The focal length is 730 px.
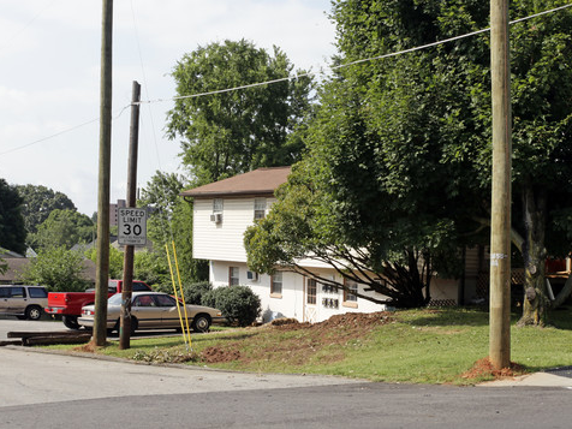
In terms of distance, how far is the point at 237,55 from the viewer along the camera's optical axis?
53.4 meters

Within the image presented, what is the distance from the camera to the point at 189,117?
5491 centimetres

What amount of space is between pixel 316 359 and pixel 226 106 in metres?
38.7

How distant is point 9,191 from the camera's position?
67.5m

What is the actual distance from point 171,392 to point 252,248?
14.3 metres

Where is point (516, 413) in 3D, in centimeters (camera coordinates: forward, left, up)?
(899, -285, -247)

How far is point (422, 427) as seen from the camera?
8276mm

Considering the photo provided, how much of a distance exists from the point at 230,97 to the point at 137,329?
29.2m

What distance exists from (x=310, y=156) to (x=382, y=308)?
8.19 meters

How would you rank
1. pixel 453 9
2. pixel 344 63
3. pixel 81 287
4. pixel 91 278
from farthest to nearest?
pixel 91 278
pixel 81 287
pixel 344 63
pixel 453 9

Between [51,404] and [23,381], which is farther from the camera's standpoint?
[23,381]

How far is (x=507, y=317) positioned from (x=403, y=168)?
634 centimetres

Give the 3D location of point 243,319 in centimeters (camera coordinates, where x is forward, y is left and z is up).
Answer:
(3373, 196, -481)

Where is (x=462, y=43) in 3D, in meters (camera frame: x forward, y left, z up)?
(17.66, -4.28, 4.15)

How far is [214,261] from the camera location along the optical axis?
1488 inches

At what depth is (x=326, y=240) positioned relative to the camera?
72.6 feet

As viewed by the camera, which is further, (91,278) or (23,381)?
(91,278)

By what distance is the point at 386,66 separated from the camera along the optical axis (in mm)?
19286

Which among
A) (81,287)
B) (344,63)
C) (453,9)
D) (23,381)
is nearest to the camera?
(23,381)

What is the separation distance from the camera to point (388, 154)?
17868mm

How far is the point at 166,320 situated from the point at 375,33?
13446mm

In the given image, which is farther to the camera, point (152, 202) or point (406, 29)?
point (152, 202)

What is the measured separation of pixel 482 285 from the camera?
26.4 metres
